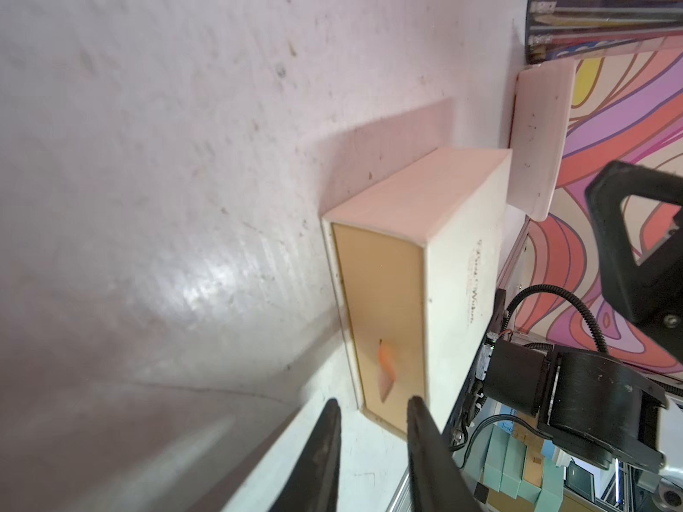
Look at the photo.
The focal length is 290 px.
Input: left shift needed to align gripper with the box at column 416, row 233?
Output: Nope
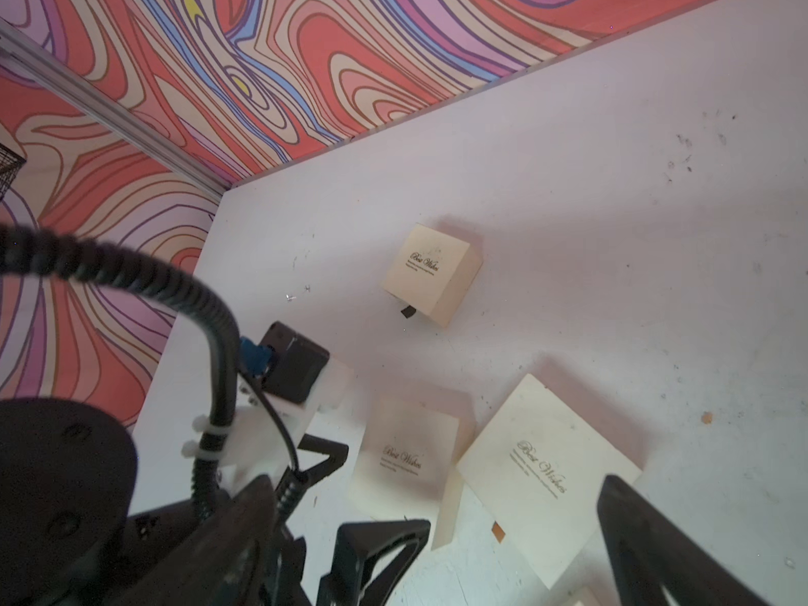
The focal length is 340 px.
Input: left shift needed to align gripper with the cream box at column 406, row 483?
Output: Yep
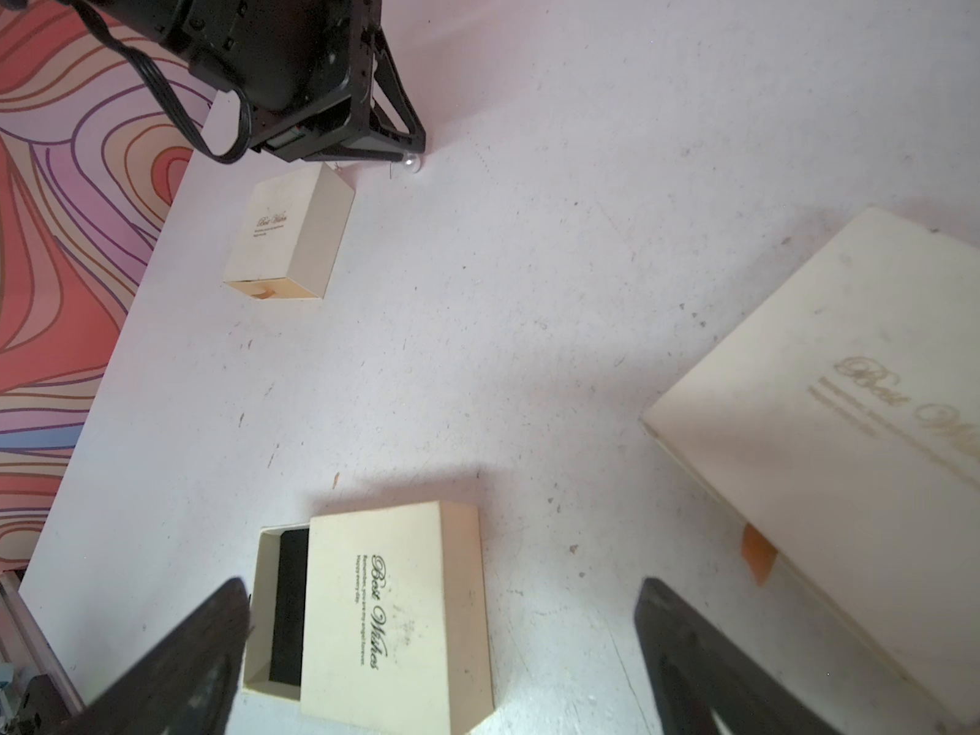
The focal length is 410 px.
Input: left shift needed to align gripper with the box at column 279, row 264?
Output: Yep
